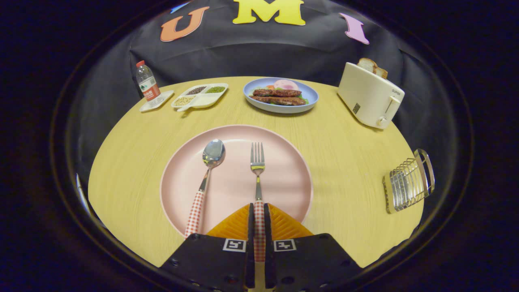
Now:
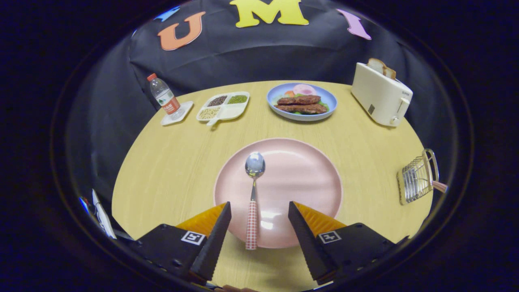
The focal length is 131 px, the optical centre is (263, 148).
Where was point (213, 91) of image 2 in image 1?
[196, 82]
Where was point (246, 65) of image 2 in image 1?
[233, 60]
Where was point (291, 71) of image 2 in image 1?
[277, 70]
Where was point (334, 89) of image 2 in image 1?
[319, 87]
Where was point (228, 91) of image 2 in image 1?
[209, 82]
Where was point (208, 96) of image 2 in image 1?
[189, 86]
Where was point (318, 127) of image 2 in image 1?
[294, 120]
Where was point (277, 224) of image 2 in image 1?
hidden
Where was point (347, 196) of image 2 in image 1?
[322, 197]
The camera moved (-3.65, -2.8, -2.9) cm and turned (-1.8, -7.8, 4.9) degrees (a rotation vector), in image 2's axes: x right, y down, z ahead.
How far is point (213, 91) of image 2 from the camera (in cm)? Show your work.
Match in image 1: (196, 82)
Lens distortion: too large to triangulate
Estimated depth ≈ 51.6 cm
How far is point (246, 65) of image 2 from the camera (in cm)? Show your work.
Match in image 1: (233, 60)
Lens distortion: too large to triangulate
Estimated depth ≈ 50.9 cm
